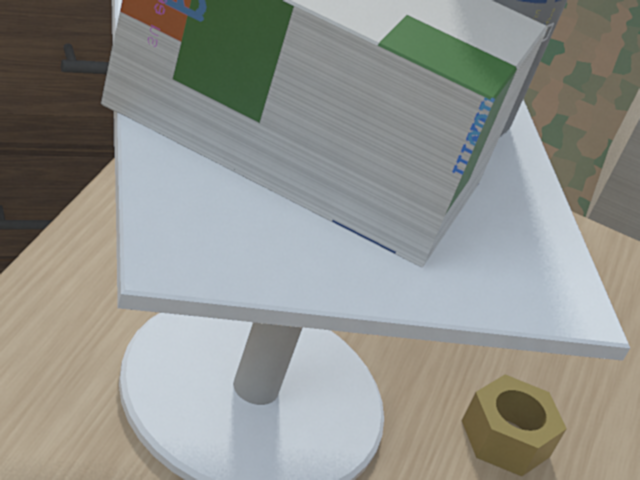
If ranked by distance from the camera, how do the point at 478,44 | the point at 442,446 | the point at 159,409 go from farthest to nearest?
the point at 442,446 > the point at 159,409 > the point at 478,44

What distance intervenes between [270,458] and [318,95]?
0.19m

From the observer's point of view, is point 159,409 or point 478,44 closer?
point 478,44

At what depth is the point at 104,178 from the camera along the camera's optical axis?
664 millimetres

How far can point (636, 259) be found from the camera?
2.423 ft

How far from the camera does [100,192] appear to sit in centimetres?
65.4

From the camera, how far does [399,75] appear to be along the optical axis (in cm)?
39.7

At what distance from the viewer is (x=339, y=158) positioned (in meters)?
0.42

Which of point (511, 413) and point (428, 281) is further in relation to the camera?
point (511, 413)

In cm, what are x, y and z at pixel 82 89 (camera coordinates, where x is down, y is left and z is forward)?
(-13.8, 21.7, 117.4)

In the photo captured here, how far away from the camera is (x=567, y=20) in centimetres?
283.5

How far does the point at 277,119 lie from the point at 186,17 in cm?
4.4

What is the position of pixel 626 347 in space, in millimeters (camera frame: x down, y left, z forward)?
(36, -103, 430)

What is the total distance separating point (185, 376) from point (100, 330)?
48 millimetres

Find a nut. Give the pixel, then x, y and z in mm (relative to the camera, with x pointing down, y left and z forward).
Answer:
(520, 412), at (81, -94, 602)

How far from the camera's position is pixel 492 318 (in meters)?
0.42

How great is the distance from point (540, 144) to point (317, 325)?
0.15 m

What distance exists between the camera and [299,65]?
0.41 meters
